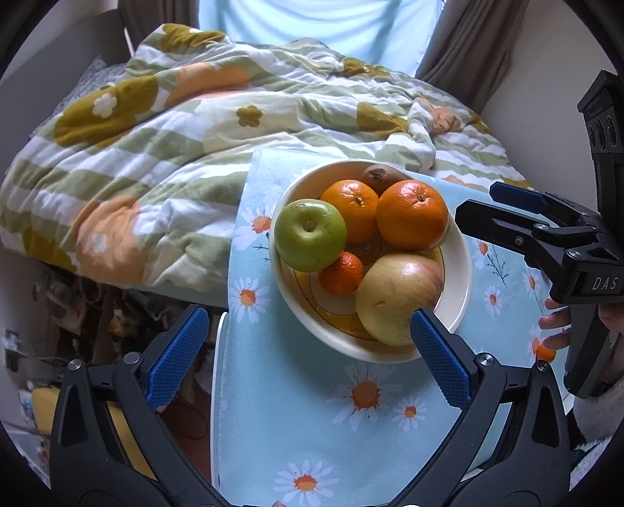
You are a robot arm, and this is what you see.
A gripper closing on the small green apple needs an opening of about 2.0 inches.
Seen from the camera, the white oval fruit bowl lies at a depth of 7.5 inches.
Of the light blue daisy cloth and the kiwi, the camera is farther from the kiwi.
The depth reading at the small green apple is 6.2 inches.
